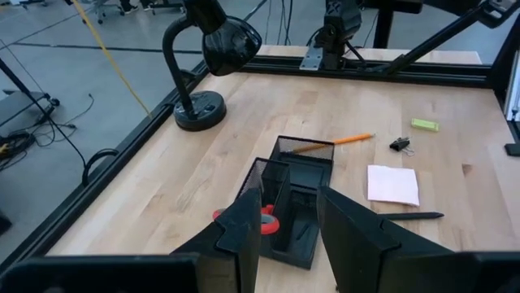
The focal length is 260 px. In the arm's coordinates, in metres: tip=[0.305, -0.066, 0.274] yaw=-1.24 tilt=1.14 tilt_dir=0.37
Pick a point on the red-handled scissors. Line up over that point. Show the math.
Red-handled scissors: at (270, 220)
Spot straight below the gripper: below the picture
Error right in the picture ≈ -0.014 m
Error up in the picture ≈ 0.082 m
Picture right, in the arm's axes = (cos(yaw), sin(yaw)) = (cos(-1.24), sin(-1.24)) = (0.325, -0.946)
Picture up, in the arm's axes = (-sin(yaw), cos(yaw)) = (0.946, 0.325)
Move = error right * picture right + error up * picture up = -0.014 * (0.325, -0.946) + 0.082 * (0.946, 0.325) = (0.073, 0.040) m
New position = tip + move = (0.305, -0.066) + (0.073, 0.040) = (0.378, -0.026) m
Length of the move = sqrt(0.073^2 + 0.040^2) = 0.083 m
Already lined up (within 0.02 m)? 0.083 >= 0.02, so no
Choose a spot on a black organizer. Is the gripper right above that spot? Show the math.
Black organizer: at (288, 176)
Spot straight below the gripper: below the picture
Error right in the picture ≈ 0.011 m
Error up in the picture ≈ 0.177 m
Picture right, in the arm's axes = (cos(yaw), sin(yaw)) = (cos(-1.24), sin(-1.24)) = (0.325, -0.946)
Picture up, in the arm's axes = (-sin(yaw), cos(yaw)) = (0.946, 0.325)
Move = error right * picture right + error up * picture up = 0.011 * (0.325, -0.946) + 0.177 * (0.946, 0.325) = (0.171, 0.047) m
New position = tip + move = (0.305, -0.066) + (0.171, 0.047) = (0.476, -0.019) m
Length of the move = sqrt(0.171^2 + 0.047^2) = 0.177 m
Lined up (within 0.02 m)? 0.177 >= 0.02, so no
